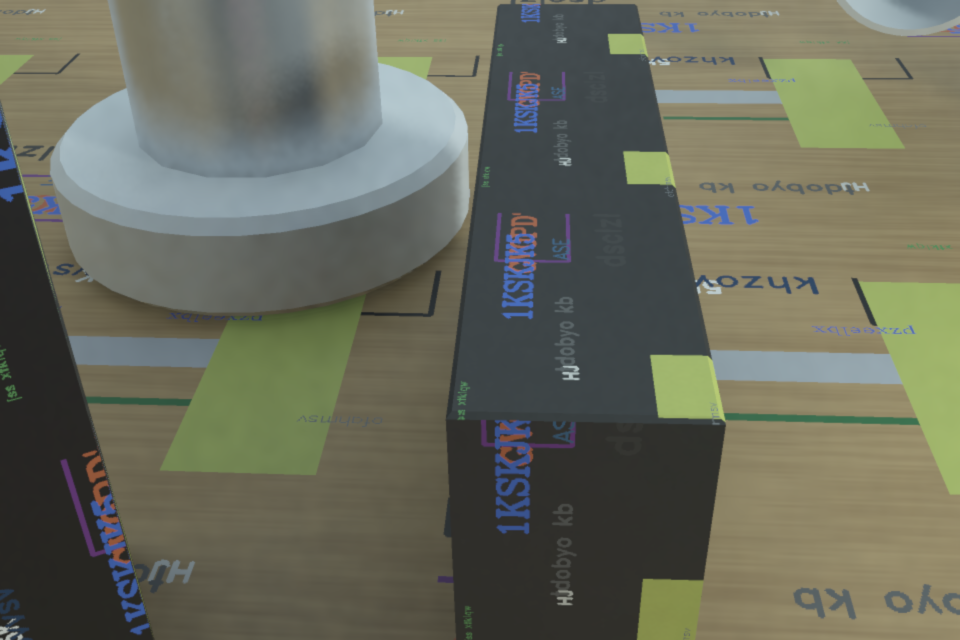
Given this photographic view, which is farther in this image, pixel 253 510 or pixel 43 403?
pixel 253 510

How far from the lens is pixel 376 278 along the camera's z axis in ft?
1.11

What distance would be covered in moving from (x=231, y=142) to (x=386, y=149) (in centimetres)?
5.1

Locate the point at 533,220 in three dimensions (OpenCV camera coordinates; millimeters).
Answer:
(9, -18, 188)

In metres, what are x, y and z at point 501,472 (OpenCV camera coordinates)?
(0.003, 0.021, 0.149)

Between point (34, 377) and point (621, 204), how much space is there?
102 millimetres

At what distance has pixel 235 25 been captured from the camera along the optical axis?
308 millimetres

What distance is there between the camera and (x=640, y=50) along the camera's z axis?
256mm

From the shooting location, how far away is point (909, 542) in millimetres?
250

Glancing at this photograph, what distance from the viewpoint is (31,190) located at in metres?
0.41

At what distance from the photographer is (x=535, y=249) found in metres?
0.18

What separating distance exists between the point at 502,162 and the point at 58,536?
0.10 m

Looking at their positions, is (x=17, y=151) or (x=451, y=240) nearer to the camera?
(x=451, y=240)

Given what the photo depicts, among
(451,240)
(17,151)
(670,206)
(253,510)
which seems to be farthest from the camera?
(17,151)

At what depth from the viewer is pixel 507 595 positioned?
163 mm

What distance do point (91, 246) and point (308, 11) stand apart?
0.10m

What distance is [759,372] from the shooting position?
305 mm

